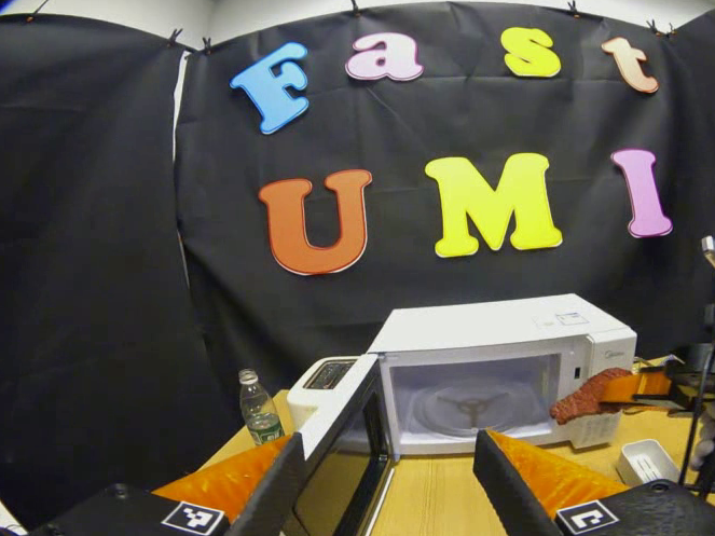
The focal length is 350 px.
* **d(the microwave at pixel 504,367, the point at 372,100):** 0.83 metres
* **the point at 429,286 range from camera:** 0.85 metres
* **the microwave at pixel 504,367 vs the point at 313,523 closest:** The point at 313,523
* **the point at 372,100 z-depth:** 0.85 metres
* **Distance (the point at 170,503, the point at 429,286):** 0.82 metres
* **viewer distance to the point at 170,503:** 0.07 metres
